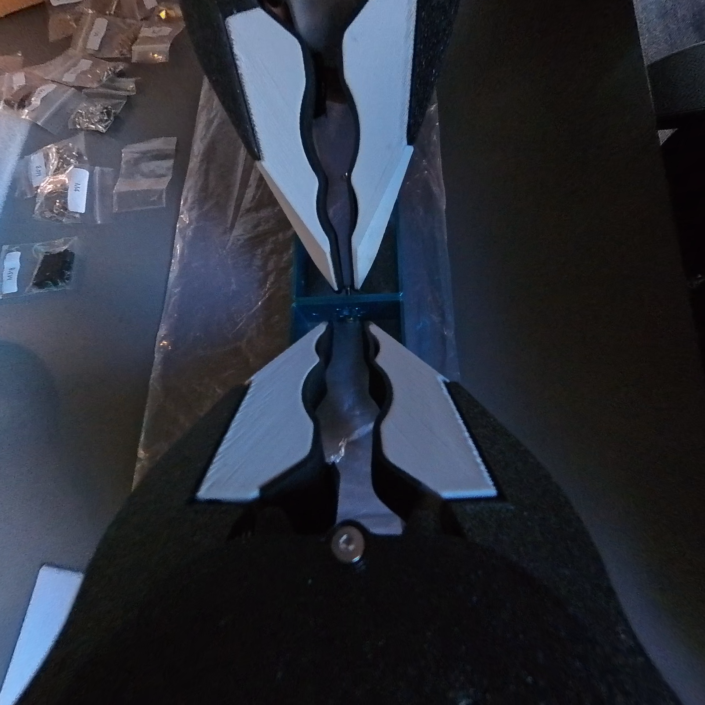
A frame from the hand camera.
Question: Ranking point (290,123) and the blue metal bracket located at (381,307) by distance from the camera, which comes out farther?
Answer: the blue metal bracket located at (381,307)

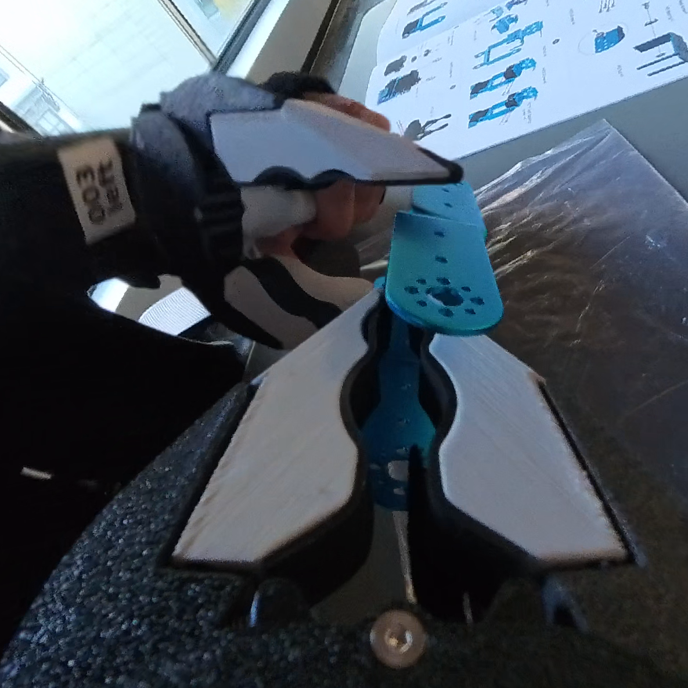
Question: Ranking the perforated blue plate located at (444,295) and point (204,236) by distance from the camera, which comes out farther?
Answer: point (204,236)

